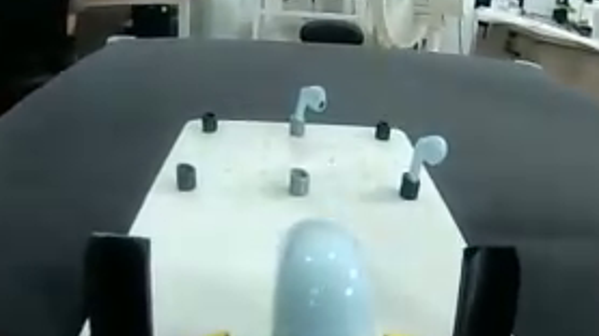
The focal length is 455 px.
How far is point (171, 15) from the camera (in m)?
2.071
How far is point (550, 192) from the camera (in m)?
0.273
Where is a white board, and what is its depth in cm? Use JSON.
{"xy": [229, 171], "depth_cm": 25.8}
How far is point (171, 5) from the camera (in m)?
2.036
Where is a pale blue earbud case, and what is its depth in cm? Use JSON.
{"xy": [319, 296], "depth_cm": 9.2}
